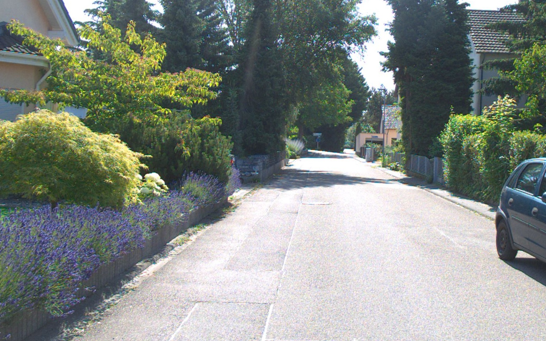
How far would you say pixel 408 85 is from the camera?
3116 centimetres

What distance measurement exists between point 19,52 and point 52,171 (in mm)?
7714

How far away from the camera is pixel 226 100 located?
2765 cm

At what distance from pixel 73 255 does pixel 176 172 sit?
297 inches

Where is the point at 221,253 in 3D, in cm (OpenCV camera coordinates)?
(-68, 104, 835)

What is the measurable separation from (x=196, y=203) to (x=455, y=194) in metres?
11.1

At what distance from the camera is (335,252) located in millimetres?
8531

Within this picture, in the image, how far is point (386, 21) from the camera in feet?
112

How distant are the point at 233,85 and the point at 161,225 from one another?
17.1m

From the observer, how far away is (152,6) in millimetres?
25185

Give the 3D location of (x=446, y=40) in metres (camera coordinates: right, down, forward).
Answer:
(8.54, -6.08, 30.08)

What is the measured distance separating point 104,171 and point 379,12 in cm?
2760

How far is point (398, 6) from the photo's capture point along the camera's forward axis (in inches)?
1316

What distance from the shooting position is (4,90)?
12.3m

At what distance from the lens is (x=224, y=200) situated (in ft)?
46.4

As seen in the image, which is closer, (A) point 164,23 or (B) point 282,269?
(B) point 282,269

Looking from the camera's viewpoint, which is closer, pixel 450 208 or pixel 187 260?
pixel 187 260

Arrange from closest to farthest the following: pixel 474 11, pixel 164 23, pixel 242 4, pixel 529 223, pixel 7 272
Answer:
pixel 7 272 → pixel 529 223 → pixel 164 23 → pixel 242 4 → pixel 474 11

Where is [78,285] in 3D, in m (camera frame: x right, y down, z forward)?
(-1.43, 0.80, 4.75)

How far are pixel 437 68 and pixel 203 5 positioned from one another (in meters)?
11.9

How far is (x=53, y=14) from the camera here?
667 inches

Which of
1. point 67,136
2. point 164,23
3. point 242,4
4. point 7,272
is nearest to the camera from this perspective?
point 7,272

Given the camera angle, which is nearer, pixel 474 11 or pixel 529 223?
pixel 529 223
